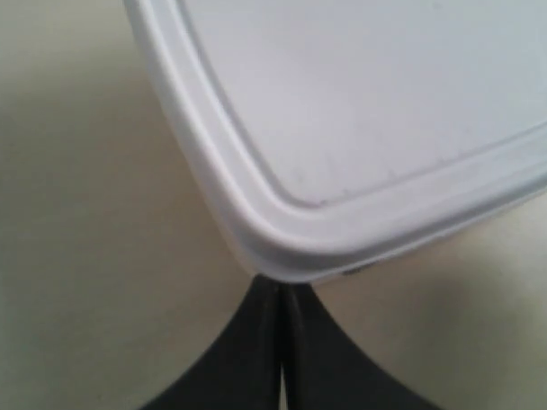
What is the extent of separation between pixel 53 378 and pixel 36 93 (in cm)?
11.5

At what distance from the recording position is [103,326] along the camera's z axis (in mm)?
157

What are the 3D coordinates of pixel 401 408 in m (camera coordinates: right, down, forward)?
(0.017, 0.027, 0.061)

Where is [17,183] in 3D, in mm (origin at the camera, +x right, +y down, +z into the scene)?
(-99, -8, 173)

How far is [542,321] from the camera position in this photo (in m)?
0.173

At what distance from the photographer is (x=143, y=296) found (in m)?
0.162

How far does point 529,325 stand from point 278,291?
0.396 ft

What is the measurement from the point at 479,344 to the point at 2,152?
198mm

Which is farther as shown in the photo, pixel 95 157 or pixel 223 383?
pixel 95 157

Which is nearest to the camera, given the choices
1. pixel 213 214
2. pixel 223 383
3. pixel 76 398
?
pixel 223 383

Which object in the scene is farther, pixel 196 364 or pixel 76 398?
pixel 76 398

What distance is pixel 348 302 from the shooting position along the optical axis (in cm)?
16.8

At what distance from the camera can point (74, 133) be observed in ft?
0.601

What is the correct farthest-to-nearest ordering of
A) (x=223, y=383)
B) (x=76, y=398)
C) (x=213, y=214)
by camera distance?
(x=213, y=214) > (x=76, y=398) > (x=223, y=383)

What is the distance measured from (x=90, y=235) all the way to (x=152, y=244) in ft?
0.076

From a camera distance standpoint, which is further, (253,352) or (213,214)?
(213,214)

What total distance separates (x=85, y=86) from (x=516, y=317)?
0.199 meters

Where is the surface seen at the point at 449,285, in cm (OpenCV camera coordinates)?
(6.8, 3.1, 17.5)

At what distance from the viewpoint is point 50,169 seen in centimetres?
17.6

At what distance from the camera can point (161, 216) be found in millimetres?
174

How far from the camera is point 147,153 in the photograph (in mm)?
183

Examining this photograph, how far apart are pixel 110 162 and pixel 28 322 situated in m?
0.065

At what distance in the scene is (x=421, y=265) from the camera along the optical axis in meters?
0.177
